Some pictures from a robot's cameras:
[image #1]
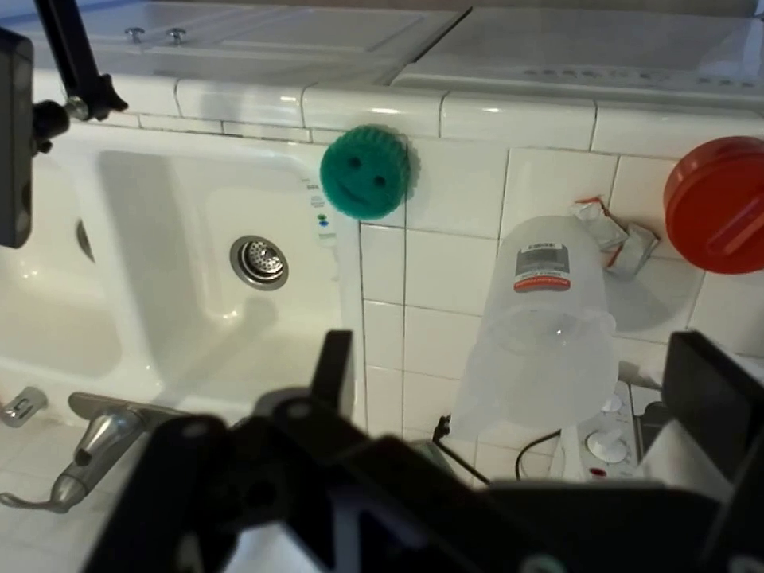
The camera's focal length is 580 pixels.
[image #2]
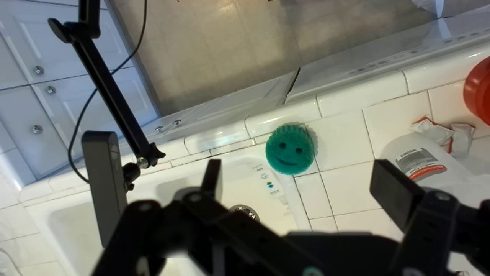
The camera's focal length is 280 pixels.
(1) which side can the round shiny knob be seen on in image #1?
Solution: right
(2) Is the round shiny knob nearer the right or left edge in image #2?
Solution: left
